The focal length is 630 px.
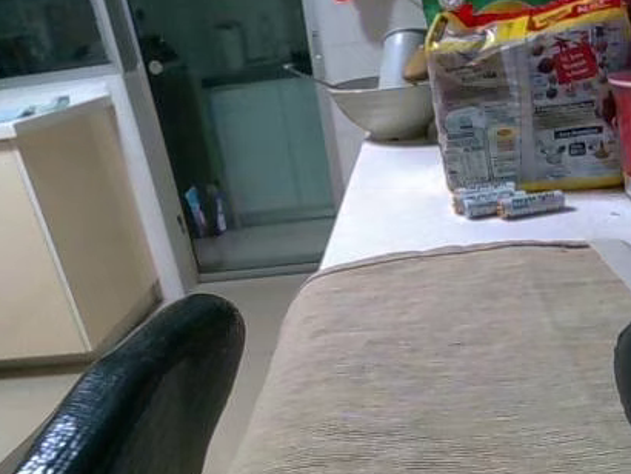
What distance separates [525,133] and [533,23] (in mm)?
78

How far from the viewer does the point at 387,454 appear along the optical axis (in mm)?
202

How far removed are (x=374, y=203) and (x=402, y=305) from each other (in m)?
0.192

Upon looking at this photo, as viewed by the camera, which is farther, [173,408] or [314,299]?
[314,299]

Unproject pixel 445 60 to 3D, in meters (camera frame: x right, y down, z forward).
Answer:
(0.096, -0.129, 0.458)

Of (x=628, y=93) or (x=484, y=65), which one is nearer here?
(x=628, y=93)

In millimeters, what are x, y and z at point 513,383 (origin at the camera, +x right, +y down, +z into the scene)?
(76, 57, 229)

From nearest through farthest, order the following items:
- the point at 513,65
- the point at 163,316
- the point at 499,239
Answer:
the point at 163,316 → the point at 499,239 → the point at 513,65

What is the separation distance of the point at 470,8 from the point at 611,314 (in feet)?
0.992

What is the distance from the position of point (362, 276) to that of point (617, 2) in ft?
0.854

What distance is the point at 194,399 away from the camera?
85mm

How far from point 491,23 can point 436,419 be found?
13.78 inches

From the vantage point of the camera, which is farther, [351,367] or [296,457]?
[351,367]

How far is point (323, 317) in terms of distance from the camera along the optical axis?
31.5cm

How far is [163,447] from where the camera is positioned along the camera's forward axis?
2.91 inches

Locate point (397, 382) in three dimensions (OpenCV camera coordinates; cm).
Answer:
(3.3, 5.9, 24.5)

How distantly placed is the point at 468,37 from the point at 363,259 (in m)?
0.199

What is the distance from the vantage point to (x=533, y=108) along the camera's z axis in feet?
1.447

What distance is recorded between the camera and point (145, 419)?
0.069 m

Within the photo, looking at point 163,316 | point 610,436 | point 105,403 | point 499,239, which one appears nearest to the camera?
point 105,403

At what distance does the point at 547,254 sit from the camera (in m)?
0.343

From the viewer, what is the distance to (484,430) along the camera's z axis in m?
0.205

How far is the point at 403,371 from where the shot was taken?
0.826 feet
